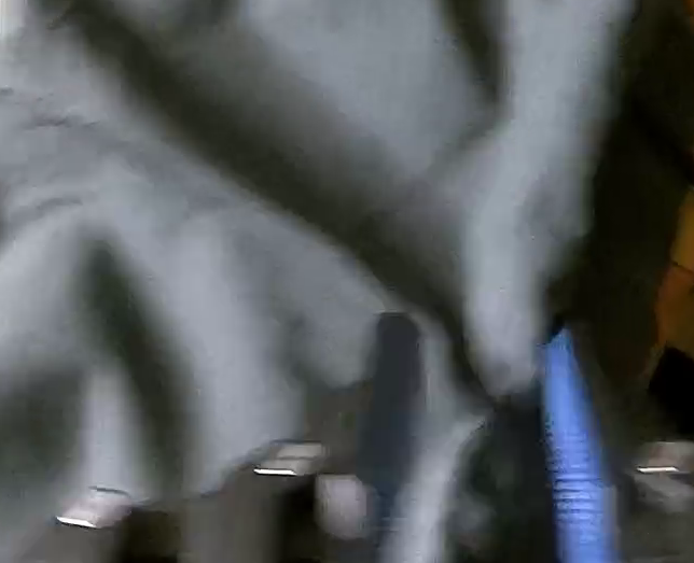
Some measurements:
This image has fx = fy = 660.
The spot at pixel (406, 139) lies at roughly 0.137 m from the camera.
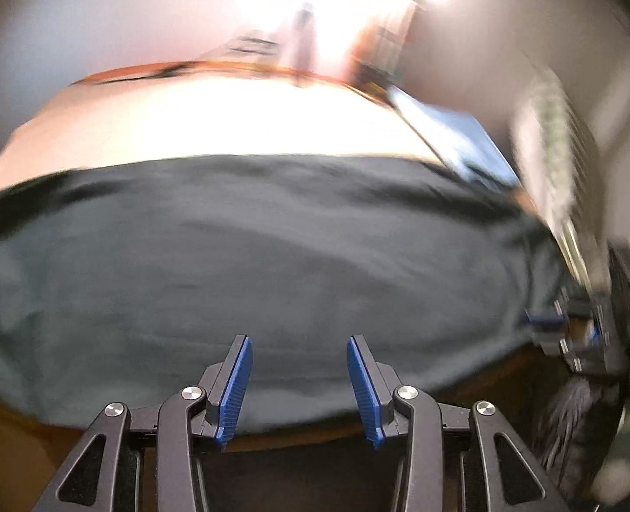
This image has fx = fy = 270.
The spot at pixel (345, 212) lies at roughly 0.220 m from the camera.
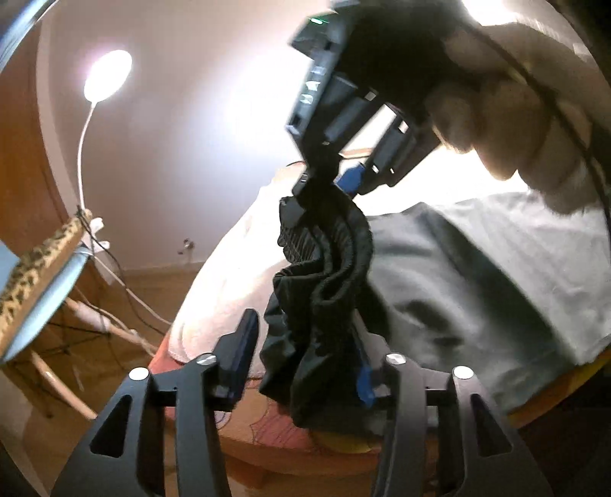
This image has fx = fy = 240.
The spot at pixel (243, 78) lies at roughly 0.475 m from the camera.
